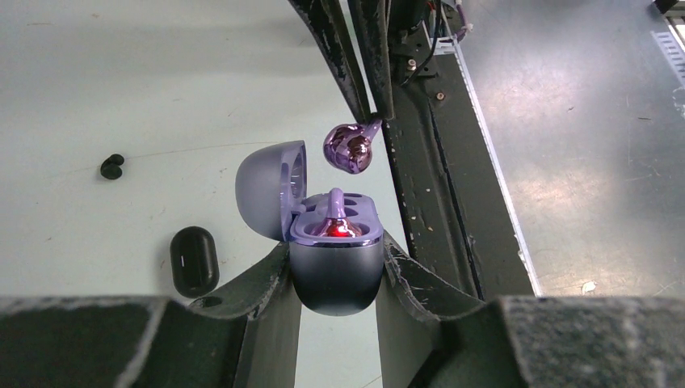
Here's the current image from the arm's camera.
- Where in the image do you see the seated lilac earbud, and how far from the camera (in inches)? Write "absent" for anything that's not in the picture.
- (x=334, y=216), 4 inches
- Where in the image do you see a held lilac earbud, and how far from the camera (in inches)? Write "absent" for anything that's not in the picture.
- (x=352, y=149), 5 inches
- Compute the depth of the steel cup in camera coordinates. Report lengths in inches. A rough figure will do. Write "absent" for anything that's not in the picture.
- absent
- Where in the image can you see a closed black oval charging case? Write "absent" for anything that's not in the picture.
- (x=195, y=259)
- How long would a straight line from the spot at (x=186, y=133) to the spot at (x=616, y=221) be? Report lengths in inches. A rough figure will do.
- 20 inches.
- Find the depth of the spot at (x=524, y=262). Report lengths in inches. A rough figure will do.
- 15 inches.
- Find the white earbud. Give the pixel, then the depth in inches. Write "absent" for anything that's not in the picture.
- absent
